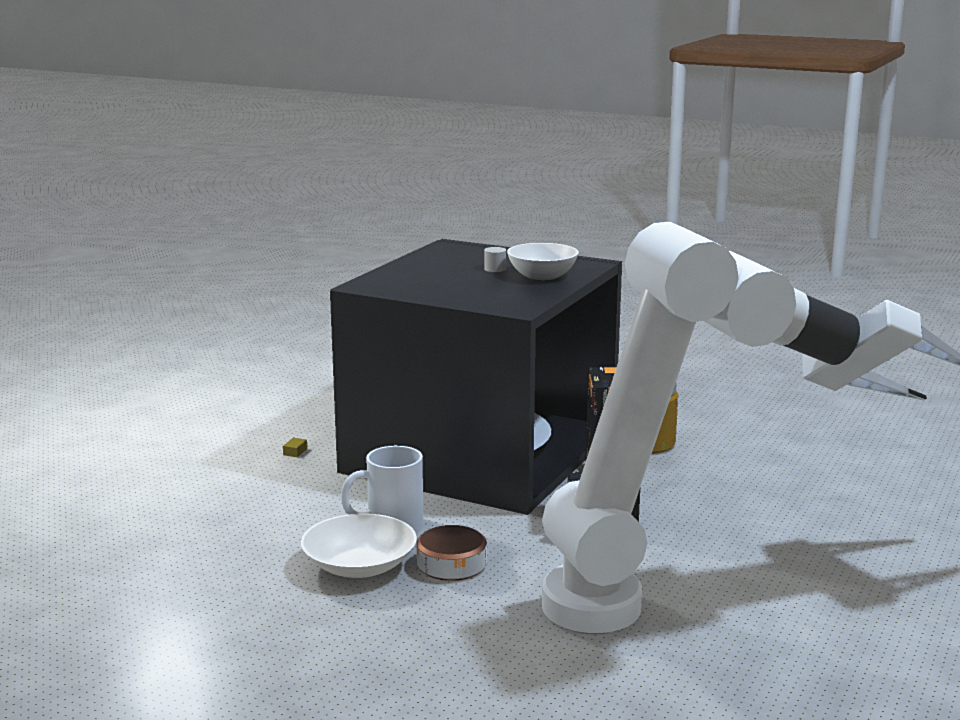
the depth at the spot at pixel (x=567, y=459)? Reply in plain English.
=> The spot at pixel (x=567, y=459) sits 1.8 metres from the camera.
distance from the cylinder seen at (x=495, y=259) to the can seen at (x=451, y=552)? Reply in plain English.
=> The straight-line distance between the cylinder seen at (x=495, y=259) and the can seen at (x=451, y=552) is 0.5 metres.
How far does the camera sit from the mug seen at (x=391, y=485)? Reply in plain English.
=> The mug seen at (x=391, y=485) has a depth from the camera of 1.6 metres.
the depth at the block seen at (x=295, y=447)? Reply in plain English.
=> The block seen at (x=295, y=447) has a depth from the camera of 1.9 metres.
distance camera the cylinder seen at (x=495, y=259)
Reply in plain English.
=> Looking through the camera, the cylinder seen at (x=495, y=259) is about 1.8 metres away.
What distance is the can seen at (x=451, y=552) from the camera at? Reply in plain English.
=> The can seen at (x=451, y=552) is at a depth of 1.5 metres.
